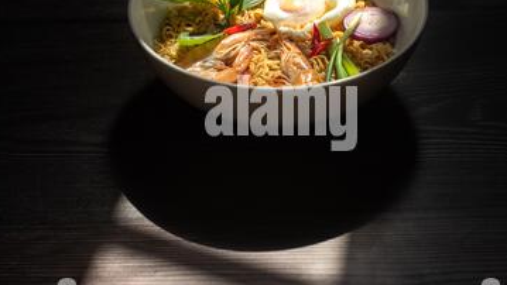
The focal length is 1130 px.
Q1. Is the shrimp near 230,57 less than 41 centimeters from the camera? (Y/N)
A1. N

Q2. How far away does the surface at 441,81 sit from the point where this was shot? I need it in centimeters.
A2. 73 centimeters

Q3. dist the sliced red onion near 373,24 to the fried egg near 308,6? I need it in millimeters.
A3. 44 millimeters

